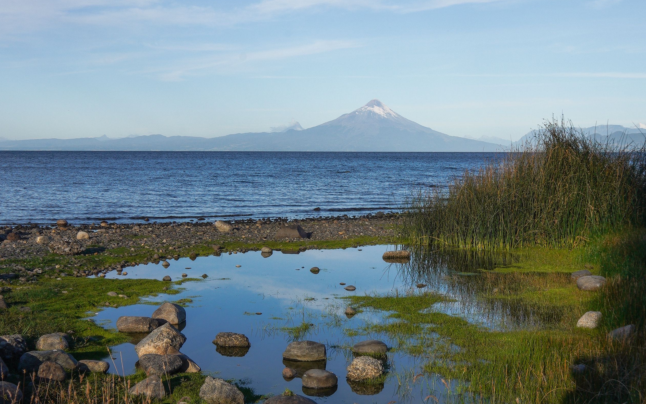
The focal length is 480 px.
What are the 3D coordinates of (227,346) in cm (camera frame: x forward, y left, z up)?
(660, 133, -200)

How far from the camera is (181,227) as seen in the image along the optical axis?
18398 millimetres

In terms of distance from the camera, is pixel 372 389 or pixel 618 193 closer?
pixel 372 389

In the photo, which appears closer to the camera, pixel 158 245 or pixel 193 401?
pixel 193 401

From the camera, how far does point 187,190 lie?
35.3 metres

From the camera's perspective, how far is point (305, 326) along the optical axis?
729 centimetres

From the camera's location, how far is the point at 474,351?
6148 millimetres

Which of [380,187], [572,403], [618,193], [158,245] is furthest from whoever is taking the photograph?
[380,187]

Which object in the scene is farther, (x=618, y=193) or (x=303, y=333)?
(x=618, y=193)

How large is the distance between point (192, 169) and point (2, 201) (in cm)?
3671

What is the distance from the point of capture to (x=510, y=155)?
43.5 feet

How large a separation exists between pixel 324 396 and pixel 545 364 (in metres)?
2.52

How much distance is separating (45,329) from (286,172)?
52241 millimetres

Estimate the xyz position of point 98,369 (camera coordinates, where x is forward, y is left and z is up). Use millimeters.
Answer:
(5583, 2635, -1961)

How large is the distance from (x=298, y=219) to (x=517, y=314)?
14.5 metres

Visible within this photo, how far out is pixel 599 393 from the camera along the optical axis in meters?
4.38

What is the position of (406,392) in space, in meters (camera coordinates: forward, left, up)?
(5.23, -0.92, -2.09)

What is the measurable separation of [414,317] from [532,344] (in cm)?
211

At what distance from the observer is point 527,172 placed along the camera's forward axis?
12306 mm

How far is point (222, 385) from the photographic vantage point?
502 cm

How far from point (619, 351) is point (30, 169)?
213ft

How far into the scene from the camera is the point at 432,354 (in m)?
6.16

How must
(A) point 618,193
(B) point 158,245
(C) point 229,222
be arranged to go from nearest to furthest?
(A) point 618,193, (B) point 158,245, (C) point 229,222
